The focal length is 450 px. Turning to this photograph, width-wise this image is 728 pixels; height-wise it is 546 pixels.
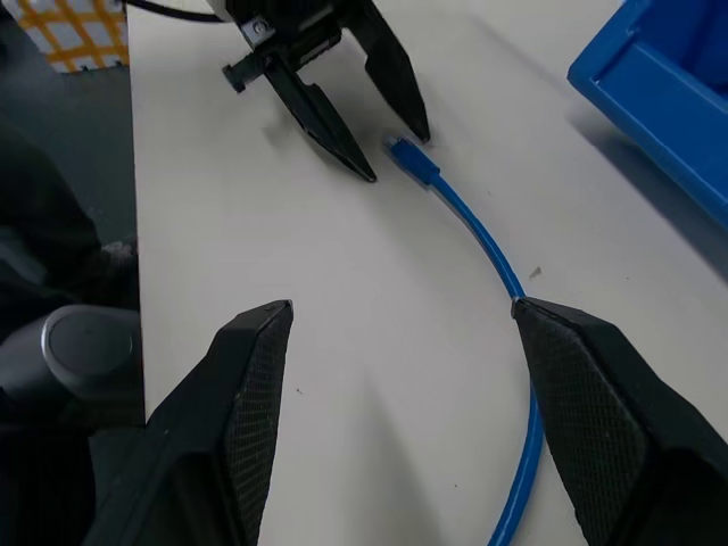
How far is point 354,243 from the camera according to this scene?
0.673ft

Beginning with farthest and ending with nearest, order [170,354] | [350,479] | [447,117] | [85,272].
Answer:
[85,272]
[447,117]
[170,354]
[350,479]

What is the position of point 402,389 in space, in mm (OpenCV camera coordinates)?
(15, 43, 167)

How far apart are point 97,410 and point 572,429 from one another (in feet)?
1.180

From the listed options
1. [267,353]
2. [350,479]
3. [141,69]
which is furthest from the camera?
[141,69]

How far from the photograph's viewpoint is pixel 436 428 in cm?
15.8

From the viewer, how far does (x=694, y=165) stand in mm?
159

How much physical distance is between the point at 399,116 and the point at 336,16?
56mm

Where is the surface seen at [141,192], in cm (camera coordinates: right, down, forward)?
(-12.0, -4.5, 24.3)

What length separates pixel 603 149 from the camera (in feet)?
0.694

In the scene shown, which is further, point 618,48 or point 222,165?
point 222,165

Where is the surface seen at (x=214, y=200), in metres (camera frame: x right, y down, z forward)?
(-0.076, -0.039, 0.232)

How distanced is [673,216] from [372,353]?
14.0cm

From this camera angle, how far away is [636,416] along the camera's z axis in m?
0.060

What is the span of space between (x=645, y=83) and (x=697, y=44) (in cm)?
4.5

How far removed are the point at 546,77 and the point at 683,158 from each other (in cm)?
10.5

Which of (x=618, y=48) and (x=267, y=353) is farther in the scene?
(x=618, y=48)

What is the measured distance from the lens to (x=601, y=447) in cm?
6.7

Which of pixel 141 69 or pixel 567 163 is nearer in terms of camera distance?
pixel 567 163

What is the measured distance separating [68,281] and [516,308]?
103.7 centimetres

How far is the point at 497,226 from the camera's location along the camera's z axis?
199 mm

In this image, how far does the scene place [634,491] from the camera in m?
0.060

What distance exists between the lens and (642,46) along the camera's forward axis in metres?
0.177
